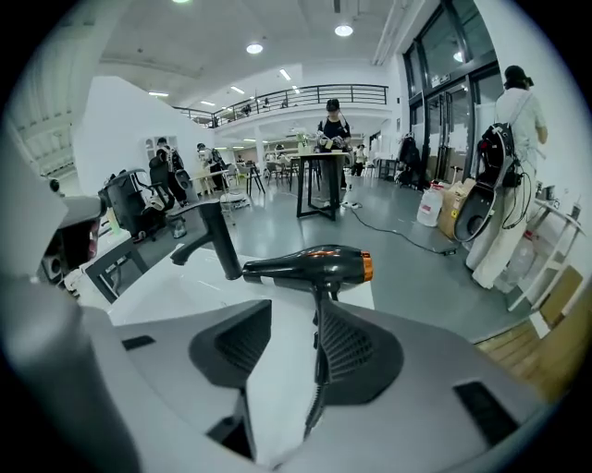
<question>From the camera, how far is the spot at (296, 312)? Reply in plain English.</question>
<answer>I'd estimate 0.22 m.</answer>
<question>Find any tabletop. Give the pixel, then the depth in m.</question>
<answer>(177, 290), 0.26 m</answer>
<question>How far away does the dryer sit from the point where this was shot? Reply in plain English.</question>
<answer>I'd say 0.22 m.</answer>
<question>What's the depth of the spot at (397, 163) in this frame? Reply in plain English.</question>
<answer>Somewhere near 3.62 m.</answer>
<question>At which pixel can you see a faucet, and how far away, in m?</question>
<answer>(219, 242), 0.24 m</answer>
